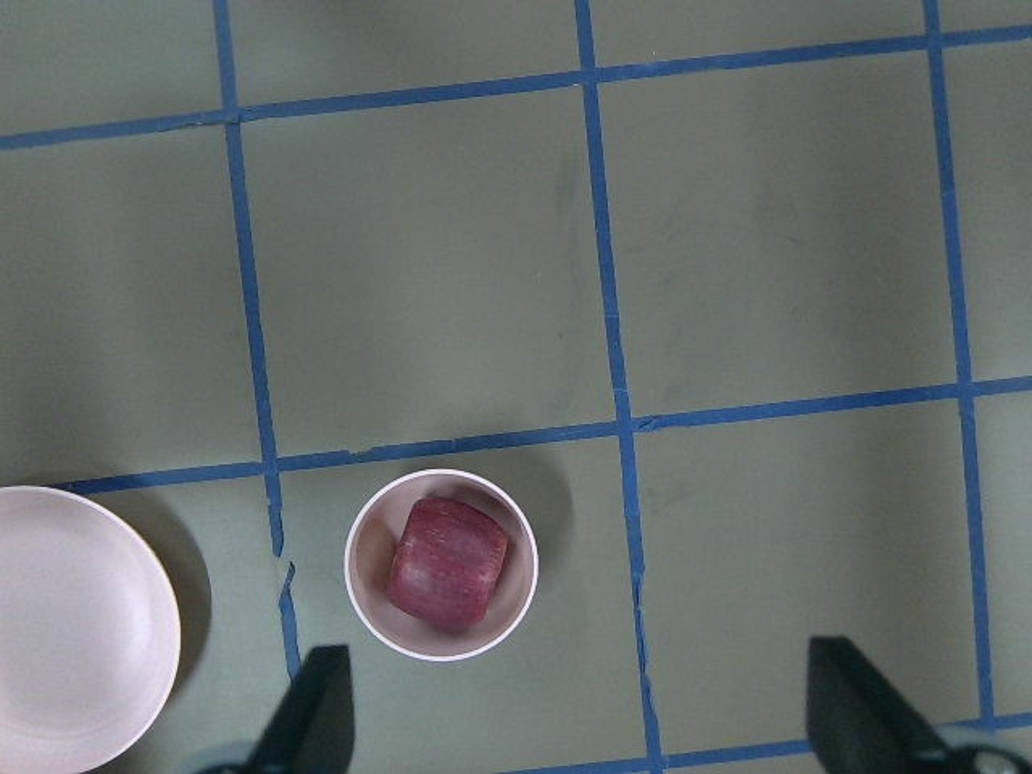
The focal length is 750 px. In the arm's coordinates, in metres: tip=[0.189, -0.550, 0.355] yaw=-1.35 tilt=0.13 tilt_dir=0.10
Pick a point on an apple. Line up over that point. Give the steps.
Apple: pixel (449, 561)
Where the gripper would land: (534, 484)
Gap right in the image ≈ -0.054 m
Gap up in the image ≈ -0.040 m
Image right, in the arm's axes = (cos(yaw), sin(yaw)) = (cos(-1.35), sin(-1.35)) = (0.219, -0.976)
Image up, in the arm's axes = (-sin(yaw), cos(yaw)) = (0.976, 0.219)
Move = gap right × image right + gap up × image up = -0.054 × (0.219, -0.976) + (-0.040) × (0.976, 0.219) = (-0.051, 0.044) m
Target = tip + move = (0.189, -0.550) + (-0.051, 0.044) = (0.138, -0.506) m
Length of the move = √((-0.051)² + 0.044²) = 0.067 m
Lined up before moving (within 0.02 m)? 0.067 ≥ 0.02, so no
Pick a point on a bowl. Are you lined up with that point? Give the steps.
Bowl: pixel (368, 605)
Where the gripper would land: (534, 484)
Gap right in the image ≈ -0.107 m
Gap up in the image ≈ -0.069 m
Image right, in the arm's axes = (cos(yaw), sin(yaw)) = (cos(-1.35), sin(-1.35)) = (0.219, -0.976)
Image up, in the arm's axes = (-sin(yaw), cos(yaw)) = (0.976, 0.219)
Move = gap right × image right + gap up × image up = -0.107 × (0.219, -0.976) + (-0.069) × (0.976, 0.219) = (-0.091, 0.089) m
Target = tip + move = (0.189, -0.550) + (-0.091, 0.089) = (0.098, -0.461) m
Length of the move = √((-0.091)² + 0.089²) = 0.127 m
Lined up (within 0.02 m)? 0.127 ≥ 0.02, so no
